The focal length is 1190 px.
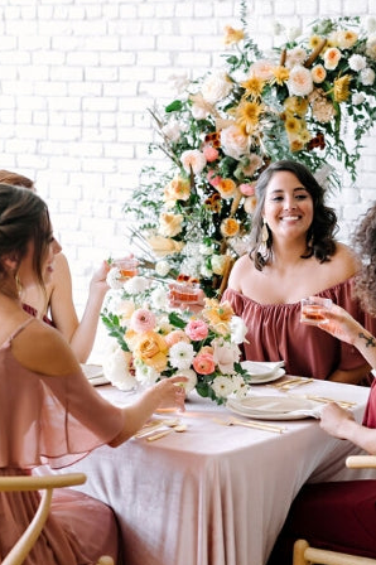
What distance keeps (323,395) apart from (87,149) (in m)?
3.14

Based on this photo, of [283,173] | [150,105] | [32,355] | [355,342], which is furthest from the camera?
[150,105]

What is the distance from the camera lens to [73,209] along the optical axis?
6.24 metres

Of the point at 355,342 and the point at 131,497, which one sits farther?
the point at 355,342

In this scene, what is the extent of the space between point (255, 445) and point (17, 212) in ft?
2.59

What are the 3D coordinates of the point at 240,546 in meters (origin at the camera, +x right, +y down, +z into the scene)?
(0.12, 0.62, 2.77)

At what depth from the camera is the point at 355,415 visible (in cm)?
320

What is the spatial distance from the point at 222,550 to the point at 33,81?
412cm

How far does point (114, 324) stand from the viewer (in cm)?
308

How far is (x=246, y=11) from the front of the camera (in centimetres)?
557

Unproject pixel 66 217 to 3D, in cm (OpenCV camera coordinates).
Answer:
(-64, -34, 627)

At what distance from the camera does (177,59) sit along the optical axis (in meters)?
5.87

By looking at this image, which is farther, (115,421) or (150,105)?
(150,105)

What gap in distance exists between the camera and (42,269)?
102 inches

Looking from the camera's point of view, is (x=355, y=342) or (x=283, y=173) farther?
(x=283, y=173)

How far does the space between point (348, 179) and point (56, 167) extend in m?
1.70

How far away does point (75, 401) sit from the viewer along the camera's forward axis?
2600 mm

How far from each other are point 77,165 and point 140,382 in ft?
10.8

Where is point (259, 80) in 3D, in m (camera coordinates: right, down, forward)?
(0.27, -0.77, 4.49)

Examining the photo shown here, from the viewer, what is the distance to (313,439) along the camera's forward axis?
3.01 m

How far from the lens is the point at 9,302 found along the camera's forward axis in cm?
258

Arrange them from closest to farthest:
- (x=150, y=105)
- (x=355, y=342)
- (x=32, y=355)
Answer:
(x=32, y=355) → (x=355, y=342) → (x=150, y=105)

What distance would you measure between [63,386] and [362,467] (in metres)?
0.72
